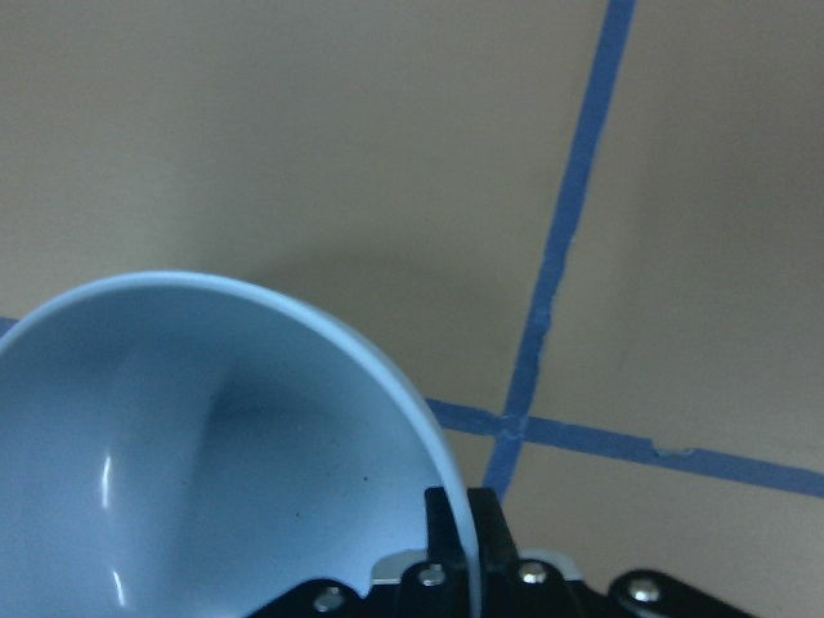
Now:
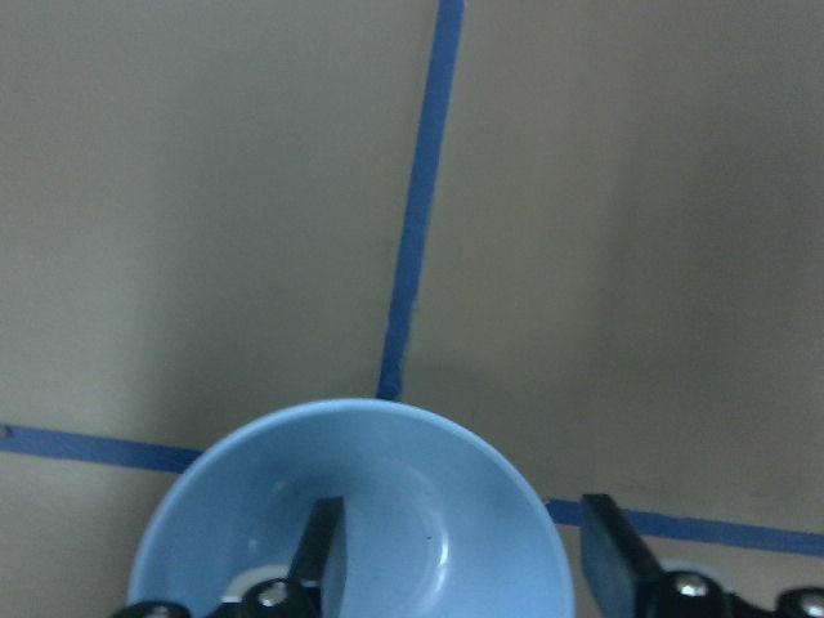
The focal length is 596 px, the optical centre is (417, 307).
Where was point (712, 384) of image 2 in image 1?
[801, 297]
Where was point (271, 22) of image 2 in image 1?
out of view
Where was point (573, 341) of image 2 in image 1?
[632, 221]
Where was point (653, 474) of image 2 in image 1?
[709, 399]
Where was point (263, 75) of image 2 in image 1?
out of view
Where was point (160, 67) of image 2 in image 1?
out of view
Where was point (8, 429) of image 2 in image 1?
out of view
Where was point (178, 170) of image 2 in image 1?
out of view
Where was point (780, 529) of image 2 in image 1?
out of view
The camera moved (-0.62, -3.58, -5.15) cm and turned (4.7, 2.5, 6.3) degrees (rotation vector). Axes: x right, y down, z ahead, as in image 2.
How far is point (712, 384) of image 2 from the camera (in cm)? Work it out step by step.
In image 1: (801, 297)
Lens distortion: small
With the camera's turn undone = (801, 297) rotated by (-4.7, -2.5, -6.3) degrees = (764, 306)
Shift in y = 306 - 384 = -78 px
Pixels from centre = 306 - 307 = -1 px
Depth = (focal length × move down - pixels from centre × move ahead) / shift = (596 × (-3.58) - (-1) × (-5.15)) / (-78) = (-2133.68 - 5.15) / (-78) = -2138.83 / (-78) = 27.4 cm
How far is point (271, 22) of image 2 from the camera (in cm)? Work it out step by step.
In image 1: out of view, so can't triangulate
Depth ≈ 24.9 cm
